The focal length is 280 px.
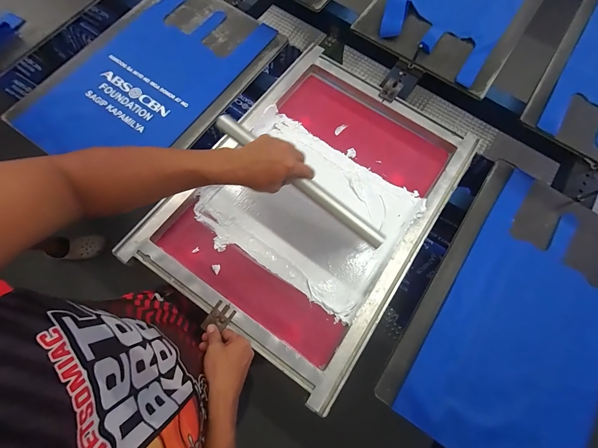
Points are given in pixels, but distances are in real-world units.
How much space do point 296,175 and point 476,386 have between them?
0.541 metres

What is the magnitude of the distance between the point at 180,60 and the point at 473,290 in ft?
2.976

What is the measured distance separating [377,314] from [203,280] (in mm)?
336

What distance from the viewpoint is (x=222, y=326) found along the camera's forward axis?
0.491 m

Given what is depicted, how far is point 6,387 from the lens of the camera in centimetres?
16.6

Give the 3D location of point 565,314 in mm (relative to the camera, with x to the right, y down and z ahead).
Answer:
(541, 184, 563)

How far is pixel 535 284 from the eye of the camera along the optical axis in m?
0.582

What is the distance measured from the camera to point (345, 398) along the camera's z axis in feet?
4.666

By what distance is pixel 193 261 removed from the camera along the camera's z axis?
55.1cm

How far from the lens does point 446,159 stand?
646mm

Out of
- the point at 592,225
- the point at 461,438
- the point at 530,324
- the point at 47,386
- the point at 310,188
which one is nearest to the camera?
the point at 47,386

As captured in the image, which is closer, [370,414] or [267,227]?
[267,227]

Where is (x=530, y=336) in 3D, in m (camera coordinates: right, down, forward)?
(0.461, 0.225, 0.553)

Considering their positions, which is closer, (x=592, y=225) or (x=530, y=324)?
(x=530, y=324)

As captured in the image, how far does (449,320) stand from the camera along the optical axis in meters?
0.599

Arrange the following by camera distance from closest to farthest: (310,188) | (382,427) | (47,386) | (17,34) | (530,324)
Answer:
(47,386)
(310,188)
(530,324)
(17,34)
(382,427)

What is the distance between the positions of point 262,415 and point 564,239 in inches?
59.47

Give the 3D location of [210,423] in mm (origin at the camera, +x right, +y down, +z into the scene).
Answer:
(-118, 266, 369)

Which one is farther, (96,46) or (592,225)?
(96,46)

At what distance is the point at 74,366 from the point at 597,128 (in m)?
1.096

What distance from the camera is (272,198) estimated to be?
0.601m

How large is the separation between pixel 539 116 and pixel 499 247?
1.211ft

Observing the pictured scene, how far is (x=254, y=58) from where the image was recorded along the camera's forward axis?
727 millimetres
